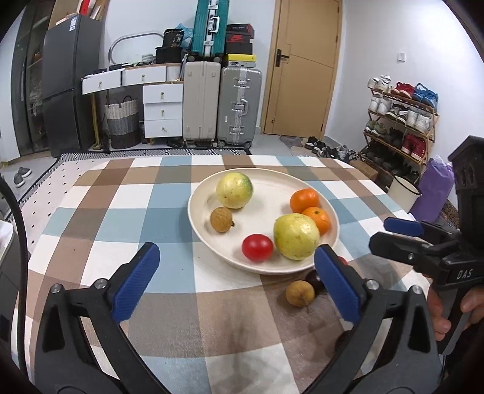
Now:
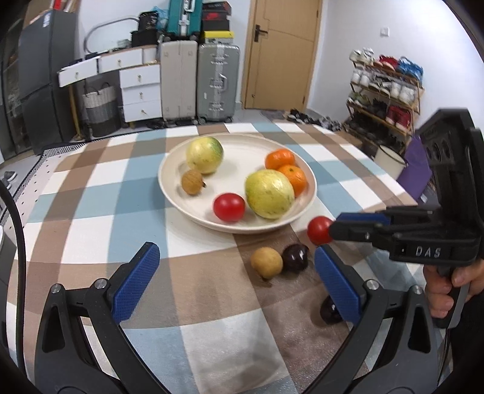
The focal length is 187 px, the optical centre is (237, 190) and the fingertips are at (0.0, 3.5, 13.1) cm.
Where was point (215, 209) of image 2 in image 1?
[244, 249]
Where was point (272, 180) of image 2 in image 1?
[301, 225]
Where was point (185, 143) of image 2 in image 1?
[214, 175]
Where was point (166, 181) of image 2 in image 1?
[194, 215]
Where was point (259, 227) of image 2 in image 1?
[286, 270]
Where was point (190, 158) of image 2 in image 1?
[221, 192]
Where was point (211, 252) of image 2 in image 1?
[237, 289]
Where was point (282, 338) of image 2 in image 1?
[298, 369]
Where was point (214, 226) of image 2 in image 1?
[243, 267]
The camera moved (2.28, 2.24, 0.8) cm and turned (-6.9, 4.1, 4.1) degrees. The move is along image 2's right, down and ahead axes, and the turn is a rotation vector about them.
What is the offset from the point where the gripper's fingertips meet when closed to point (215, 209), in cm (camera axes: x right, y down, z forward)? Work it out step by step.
Same point in image 1: (244, 249)
Lens distortion: small
Without the rotation = (244, 249) rotated by (6.9, -4.1, -4.1) degrees = (234, 225)
Shift in x = 234 - 215 = 19 px
Pixels from centre = 234 - 237 = -3 px
Depth = (focal length * move right - pixels from centre * move ahead) / shift = (187 * 2.28 - (-3) * 0.8) / 19 = (426.36 - (-2.4)) / 19 = 428.76 / 19 = 22.6 cm
Right of the camera = (x - centre x) * depth / focal length = (215 - 237) * 22.6 / 187 = -2.7 cm
Down from the camera = (y - centre y) * depth / focal length = (209 - 190) * 22.6 / 187 = 2.3 cm
From the fingertips = (right, down, depth) - fingertips = (-2.7, 2.3, 22.6) - (0.0, 3.5, 13.1) = (-2.7, -1.2, 9.5) cm
Would the fingertips close on that exact spot? no
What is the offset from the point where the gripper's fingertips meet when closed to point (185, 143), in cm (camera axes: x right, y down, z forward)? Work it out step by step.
Same point in image 1: (214, 175)
Lens distortion: too large to triangulate
Estimated depth ≈ 32.0 cm
Right of the camera ≈ -9.2 cm
Down from the camera ≈ -8.6 cm
From the fingertips = (right, down, depth) - fingertips = (-9.2, -8.6, 32.0) - (0.0, 3.5, 13.1) = (-9.2, -12.1, 18.9) cm
Would the fingertips close on that exact spot? no
